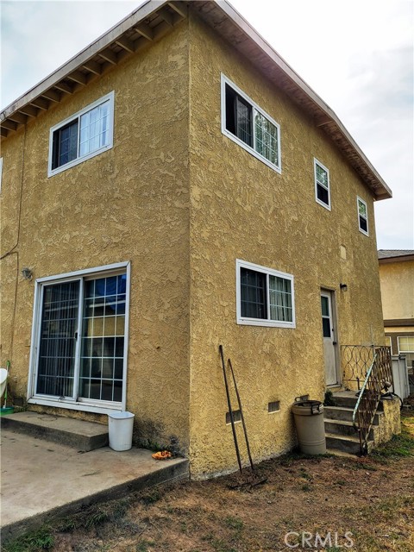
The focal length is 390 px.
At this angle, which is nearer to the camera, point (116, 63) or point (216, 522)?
point (216, 522)

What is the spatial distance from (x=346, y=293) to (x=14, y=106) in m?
8.68

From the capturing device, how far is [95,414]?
19.9 ft

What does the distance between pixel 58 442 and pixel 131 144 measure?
4601mm

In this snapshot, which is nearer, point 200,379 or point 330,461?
point 200,379

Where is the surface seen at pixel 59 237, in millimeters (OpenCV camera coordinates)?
(-2707, -702, 7191)

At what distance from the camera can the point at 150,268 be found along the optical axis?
5.64 metres

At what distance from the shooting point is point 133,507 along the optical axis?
3955mm

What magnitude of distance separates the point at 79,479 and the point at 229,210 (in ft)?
13.5

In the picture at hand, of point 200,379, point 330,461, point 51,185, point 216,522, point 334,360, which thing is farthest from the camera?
point 334,360

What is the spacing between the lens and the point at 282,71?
725 cm

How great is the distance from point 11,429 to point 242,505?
13.3 feet

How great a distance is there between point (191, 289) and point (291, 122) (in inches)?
200

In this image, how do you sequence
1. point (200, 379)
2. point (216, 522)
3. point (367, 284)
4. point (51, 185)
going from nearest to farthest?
point (216, 522), point (200, 379), point (51, 185), point (367, 284)

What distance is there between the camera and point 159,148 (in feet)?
19.3

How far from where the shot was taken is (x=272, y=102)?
7.72 meters

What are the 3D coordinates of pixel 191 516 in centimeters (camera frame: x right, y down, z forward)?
(-16, 247, 404)

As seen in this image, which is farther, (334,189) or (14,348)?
(334,189)

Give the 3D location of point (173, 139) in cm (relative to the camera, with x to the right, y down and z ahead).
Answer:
(-48, -199, 572)

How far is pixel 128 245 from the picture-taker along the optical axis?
6.00 m

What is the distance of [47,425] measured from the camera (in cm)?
584

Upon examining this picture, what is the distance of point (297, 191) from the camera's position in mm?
8273

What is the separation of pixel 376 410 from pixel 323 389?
1.06m
